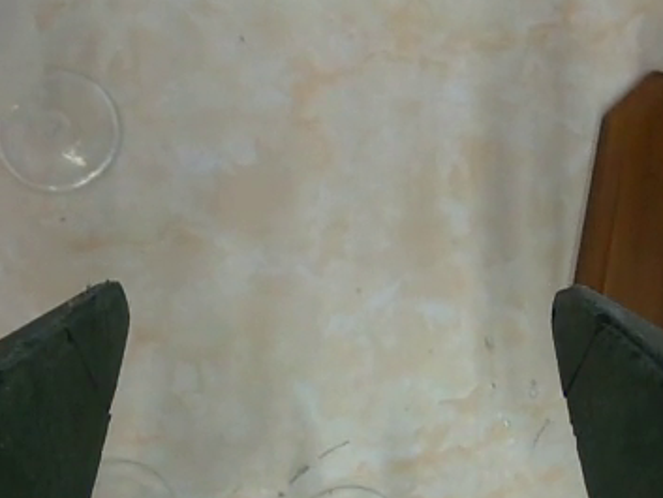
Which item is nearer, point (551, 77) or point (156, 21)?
point (156, 21)

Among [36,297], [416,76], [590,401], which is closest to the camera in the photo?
[590,401]

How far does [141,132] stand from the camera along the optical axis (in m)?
0.411

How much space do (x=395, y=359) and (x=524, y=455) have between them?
95 millimetres

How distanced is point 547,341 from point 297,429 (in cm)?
15.5

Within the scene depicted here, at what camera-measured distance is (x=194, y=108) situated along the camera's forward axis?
0.415 meters

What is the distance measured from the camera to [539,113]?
0.442 meters

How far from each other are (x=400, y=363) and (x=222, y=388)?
0.333 ft

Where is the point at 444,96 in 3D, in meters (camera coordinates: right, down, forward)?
(0.067, -0.091, 0.435)

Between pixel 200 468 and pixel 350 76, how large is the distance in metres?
0.237

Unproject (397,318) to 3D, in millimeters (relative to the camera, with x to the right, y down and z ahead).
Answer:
(38, 39, 424)

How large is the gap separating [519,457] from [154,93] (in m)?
0.296

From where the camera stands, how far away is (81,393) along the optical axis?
127 mm

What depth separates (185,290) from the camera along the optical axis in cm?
41.0

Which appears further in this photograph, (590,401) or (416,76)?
(416,76)

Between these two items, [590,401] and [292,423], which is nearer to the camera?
[590,401]

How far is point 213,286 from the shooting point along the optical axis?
0.412m

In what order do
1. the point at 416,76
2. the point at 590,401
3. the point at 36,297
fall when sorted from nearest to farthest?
the point at 590,401, the point at 36,297, the point at 416,76

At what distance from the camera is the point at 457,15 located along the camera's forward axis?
0.438m

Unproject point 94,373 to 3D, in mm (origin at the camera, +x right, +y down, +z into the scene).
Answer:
(-43, 22, 134)

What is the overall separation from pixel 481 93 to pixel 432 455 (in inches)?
8.43

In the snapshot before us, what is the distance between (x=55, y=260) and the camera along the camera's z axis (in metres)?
0.402

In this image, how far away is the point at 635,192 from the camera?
1.415 feet
